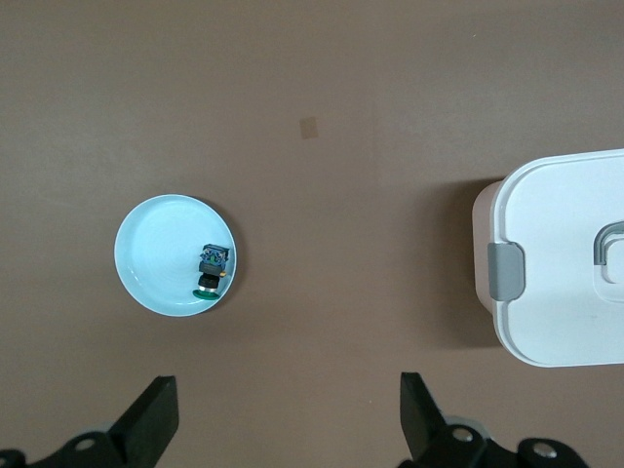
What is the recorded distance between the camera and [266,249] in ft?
1.877

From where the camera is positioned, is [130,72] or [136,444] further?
[130,72]

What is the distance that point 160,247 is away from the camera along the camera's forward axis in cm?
57.6

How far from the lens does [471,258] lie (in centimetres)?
56.2

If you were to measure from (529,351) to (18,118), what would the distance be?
764mm

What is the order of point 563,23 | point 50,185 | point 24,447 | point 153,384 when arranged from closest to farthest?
point 153,384
point 563,23
point 50,185
point 24,447

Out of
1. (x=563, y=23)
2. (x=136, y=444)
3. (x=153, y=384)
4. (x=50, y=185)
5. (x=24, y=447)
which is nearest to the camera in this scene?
(x=136, y=444)

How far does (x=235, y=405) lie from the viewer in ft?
1.981

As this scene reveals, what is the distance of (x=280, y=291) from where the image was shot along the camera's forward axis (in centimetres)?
57.9

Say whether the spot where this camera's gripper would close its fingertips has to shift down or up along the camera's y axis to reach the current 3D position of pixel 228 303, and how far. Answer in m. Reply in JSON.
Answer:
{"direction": "down", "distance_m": 0.039}

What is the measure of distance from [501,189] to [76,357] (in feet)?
2.182

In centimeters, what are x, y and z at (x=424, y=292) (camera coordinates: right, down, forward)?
(16.5, 8.1, 57.1)

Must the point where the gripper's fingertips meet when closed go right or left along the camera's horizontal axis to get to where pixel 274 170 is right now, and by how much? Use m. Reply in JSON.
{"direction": "left", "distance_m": 0.050}

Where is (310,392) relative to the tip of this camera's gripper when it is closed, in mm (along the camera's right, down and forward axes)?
(3, 182, 432)

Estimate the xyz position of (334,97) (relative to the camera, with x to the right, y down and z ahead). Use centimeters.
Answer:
(2.8, -20.2, 54.2)

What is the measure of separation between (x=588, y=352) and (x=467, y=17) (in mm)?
458

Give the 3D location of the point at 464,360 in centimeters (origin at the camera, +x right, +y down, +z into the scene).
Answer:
(23.1, 18.9, 58.1)

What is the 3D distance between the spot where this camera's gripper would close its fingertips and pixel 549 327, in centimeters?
36.7

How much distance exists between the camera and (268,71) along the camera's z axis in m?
0.541

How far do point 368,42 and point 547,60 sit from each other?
253 millimetres

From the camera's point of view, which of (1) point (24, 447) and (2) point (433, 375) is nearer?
(2) point (433, 375)

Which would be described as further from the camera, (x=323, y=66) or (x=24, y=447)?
(x=24, y=447)

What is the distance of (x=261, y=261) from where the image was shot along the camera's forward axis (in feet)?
1.885

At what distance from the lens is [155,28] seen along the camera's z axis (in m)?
0.540

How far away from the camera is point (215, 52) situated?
541mm

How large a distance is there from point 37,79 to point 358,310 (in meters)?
0.589

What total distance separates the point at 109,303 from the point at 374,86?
52.3 cm
